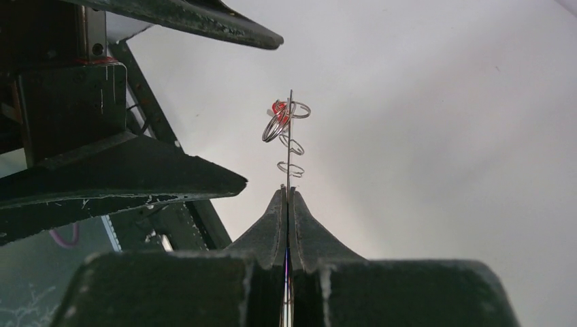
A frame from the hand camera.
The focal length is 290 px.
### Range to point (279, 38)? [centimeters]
Estimated at 11.8 centimeters.

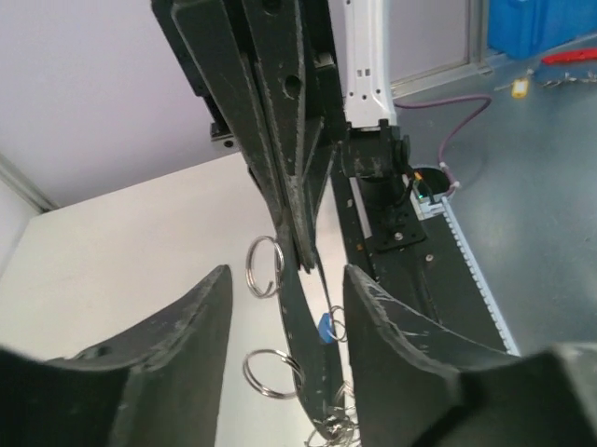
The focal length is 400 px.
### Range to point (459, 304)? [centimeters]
Estimated at 48.9 centimeters.

